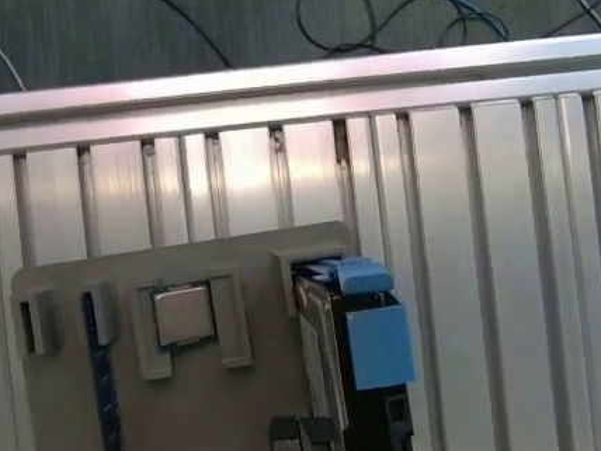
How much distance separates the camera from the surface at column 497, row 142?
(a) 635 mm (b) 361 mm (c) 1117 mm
b
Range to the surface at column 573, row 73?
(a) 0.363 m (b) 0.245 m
a
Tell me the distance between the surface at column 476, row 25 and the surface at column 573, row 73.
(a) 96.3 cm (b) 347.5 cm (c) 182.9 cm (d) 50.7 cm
a
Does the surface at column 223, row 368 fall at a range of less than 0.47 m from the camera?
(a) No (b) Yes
b
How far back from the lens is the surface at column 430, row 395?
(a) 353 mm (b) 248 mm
a
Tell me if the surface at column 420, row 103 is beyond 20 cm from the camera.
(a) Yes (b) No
a
